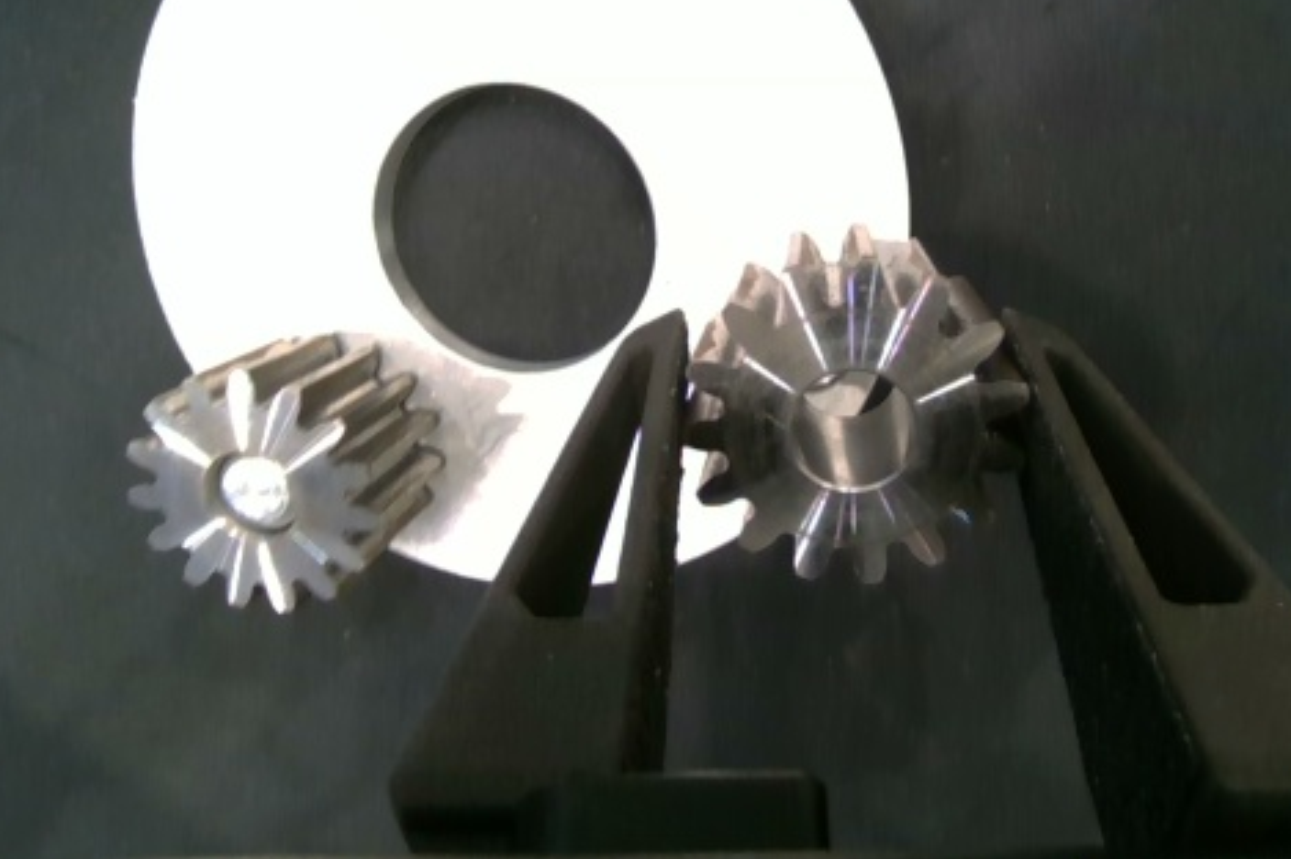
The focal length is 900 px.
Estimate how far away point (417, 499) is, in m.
0.164
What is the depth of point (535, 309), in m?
0.165
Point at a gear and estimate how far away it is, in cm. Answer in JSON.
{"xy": [287, 458], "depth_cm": 13.9}
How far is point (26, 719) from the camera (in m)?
0.200
